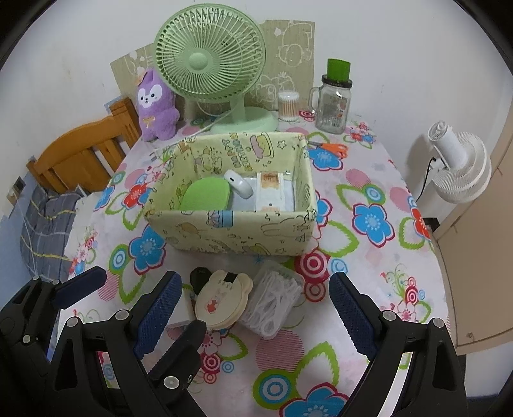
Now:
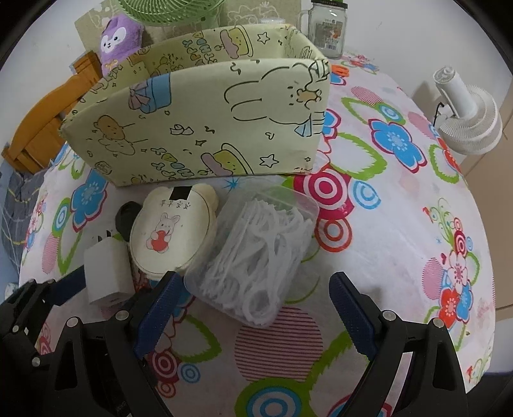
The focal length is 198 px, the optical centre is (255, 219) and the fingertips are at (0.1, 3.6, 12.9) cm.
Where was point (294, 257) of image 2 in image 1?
[289, 305]
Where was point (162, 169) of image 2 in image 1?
[215, 248]
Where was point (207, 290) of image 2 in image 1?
[243, 319]
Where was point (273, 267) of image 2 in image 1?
[277, 309]
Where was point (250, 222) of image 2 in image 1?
[268, 286]
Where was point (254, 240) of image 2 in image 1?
[270, 295]
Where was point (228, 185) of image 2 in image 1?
[255, 260]
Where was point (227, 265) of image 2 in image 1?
[255, 307]
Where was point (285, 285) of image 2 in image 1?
[283, 318]
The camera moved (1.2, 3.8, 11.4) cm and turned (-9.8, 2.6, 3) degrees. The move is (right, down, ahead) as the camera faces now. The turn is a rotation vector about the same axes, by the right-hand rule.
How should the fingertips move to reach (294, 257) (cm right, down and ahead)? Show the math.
In image 1: (289, 305)
Lens distortion: too large to triangulate
Depth ≈ 11.6 cm
Right of the camera = (x − centre x) × depth ÷ focal length = (294 − 255) × 11.6 ÷ 198 = 2.3 cm
Down from the camera = (y − centre y) × depth ÷ focal length = (257 − 219) × 11.6 ÷ 198 = 2.2 cm
Offset = (right, down, depth) − fingertips = (2.3, 2.2, 11.6) − (0.1, 3.6, 12.9) = (2.2, -1.4, -1.3) cm
Would the fingertips close on that exact spot? maybe
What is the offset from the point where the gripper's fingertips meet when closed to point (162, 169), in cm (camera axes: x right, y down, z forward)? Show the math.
In image 1: (215, 248)
Lens distortion: too large to triangulate
Depth ≈ 14.4 cm
Right of the camera ≈ -7.5 cm
Down from the camera ≈ -4.1 cm
Offset = (right, down, depth) − fingertips = (-7.5, -4.1, 14.4) − (0.1, 3.6, 12.9) = (-7.6, -7.7, 1.5) cm
Would the fingertips close on that exact spot? no
